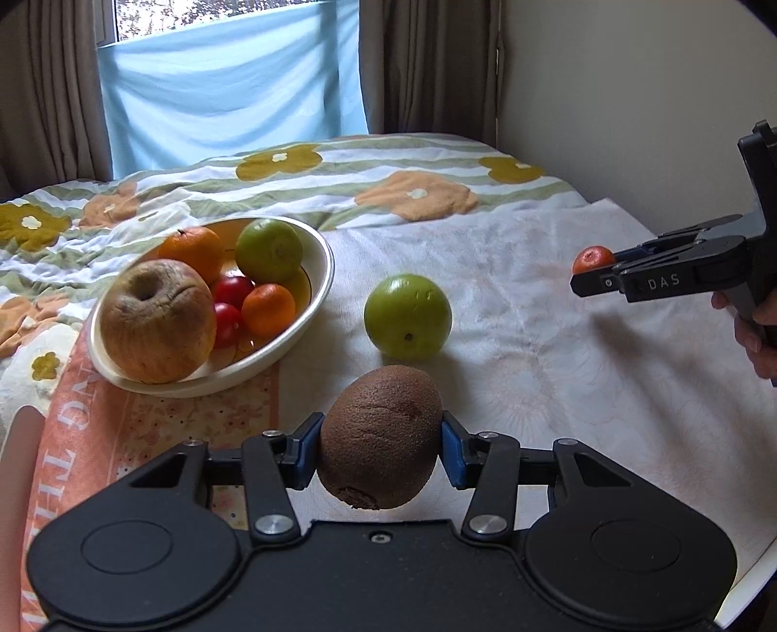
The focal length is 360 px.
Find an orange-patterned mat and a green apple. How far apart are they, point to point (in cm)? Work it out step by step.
Orange-patterned mat: pixel (160, 423), depth ~ 19.7 cm
Green apple: pixel (407, 315), depth ~ 20.6 cm
Gap across the image ~ 17.0 cm
Depth gap = 20.6 - 19.7 = 0.9 cm
Distance = sqrt(gap across the image**2 + depth gap**2) = sqrt(17.0**2 + 0.9**2) = 17.0 cm
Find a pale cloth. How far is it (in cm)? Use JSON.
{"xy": [534, 341], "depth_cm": 24.4}
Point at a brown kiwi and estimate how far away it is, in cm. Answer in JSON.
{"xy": [381, 435], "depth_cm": 11.5}
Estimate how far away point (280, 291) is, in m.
0.232
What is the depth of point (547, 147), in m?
1.075
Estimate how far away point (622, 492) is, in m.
0.063
